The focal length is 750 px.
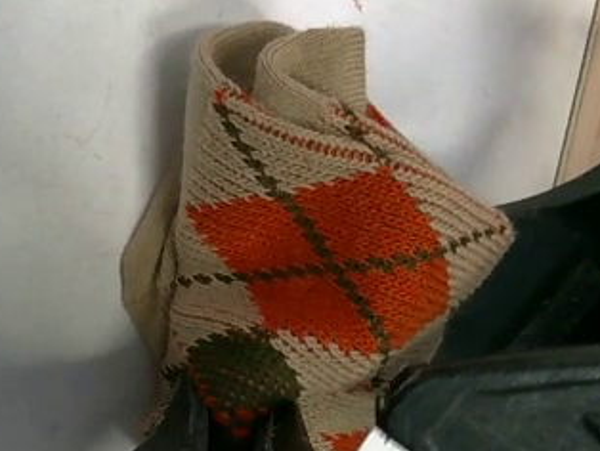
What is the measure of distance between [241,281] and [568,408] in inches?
2.35

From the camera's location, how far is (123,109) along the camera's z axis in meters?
0.14

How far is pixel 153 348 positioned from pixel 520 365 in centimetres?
7.3

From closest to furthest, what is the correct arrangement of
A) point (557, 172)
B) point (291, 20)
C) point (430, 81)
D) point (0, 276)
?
point (0, 276) < point (291, 20) < point (430, 81) < point (557, 172)

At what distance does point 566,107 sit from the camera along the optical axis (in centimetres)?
35.9

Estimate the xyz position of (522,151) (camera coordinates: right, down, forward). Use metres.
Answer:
(0.094, -0.030, 0.323)

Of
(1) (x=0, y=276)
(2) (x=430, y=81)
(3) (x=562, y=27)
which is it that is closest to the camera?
(1) (x=0, y=276)

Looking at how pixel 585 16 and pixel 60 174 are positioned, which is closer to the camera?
pixel 60 174

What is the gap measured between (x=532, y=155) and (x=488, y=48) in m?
0.08

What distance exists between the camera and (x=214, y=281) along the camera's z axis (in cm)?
12.8

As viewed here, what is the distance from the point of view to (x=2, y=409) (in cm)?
12.7

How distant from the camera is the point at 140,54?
0.454 feet

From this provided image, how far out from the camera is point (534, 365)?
125 mm

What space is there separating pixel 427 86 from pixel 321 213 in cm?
12.4

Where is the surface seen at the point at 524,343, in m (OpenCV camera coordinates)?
(0.065, 0.034, 0.217)

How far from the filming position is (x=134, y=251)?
0.474 ft

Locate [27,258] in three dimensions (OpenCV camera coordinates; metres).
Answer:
(-0.046, 0.006, 0.126)

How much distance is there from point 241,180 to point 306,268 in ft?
0.06

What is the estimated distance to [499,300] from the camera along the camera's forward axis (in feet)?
0.69

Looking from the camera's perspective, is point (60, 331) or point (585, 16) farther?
point (585, 16)

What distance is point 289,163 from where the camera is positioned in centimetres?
12.4

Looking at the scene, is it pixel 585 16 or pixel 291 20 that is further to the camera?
pixel 585 16

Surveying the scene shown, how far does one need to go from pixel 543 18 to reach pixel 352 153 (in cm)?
21.3
